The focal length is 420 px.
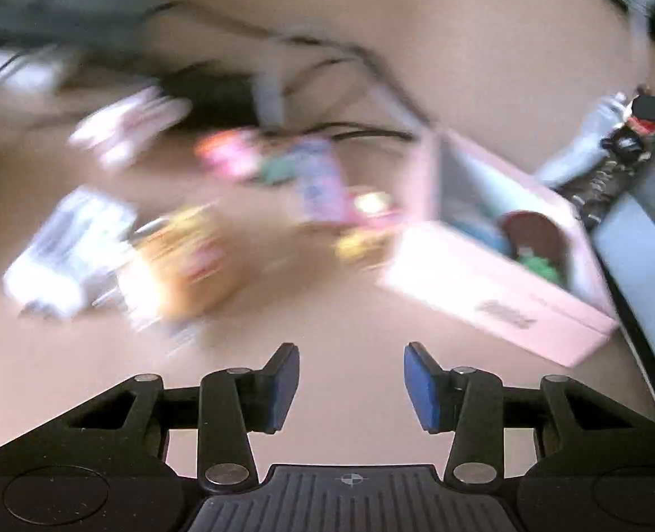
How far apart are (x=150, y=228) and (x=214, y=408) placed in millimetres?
178

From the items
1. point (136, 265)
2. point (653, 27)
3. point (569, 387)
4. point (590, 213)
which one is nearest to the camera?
point (569, 387)

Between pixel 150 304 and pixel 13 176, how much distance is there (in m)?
0.16

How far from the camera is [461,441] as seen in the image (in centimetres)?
7.1

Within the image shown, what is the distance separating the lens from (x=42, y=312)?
0.19 metres

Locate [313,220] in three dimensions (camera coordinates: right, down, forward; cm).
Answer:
(-1.0, -3.3, 30.5)

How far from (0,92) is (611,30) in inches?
24.86

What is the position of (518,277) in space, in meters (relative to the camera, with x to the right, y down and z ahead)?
(0.133, 0.008, 0.277)

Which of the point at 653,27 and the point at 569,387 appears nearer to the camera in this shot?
the point at 569,387

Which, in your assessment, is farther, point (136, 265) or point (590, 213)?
point (590, 213)

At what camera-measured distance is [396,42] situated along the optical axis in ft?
1.21

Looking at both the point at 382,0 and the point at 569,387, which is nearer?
the point at 569,387

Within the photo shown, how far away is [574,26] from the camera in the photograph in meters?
0.34

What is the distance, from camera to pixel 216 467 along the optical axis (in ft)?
0.21

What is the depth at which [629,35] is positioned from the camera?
13.28 inches

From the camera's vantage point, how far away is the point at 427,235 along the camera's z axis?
260 mm

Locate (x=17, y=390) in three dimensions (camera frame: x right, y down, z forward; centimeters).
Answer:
(-15.3, 6.2, 16.1)

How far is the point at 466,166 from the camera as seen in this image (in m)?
0.42

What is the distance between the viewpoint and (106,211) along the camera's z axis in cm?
23.5

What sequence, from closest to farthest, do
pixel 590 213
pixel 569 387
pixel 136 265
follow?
pixel 569 387 < pixel 136 265 < pixel 590 213

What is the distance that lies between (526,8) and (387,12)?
0.475 feet

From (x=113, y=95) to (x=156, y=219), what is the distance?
0.17 m

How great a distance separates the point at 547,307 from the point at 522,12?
11.45 inches
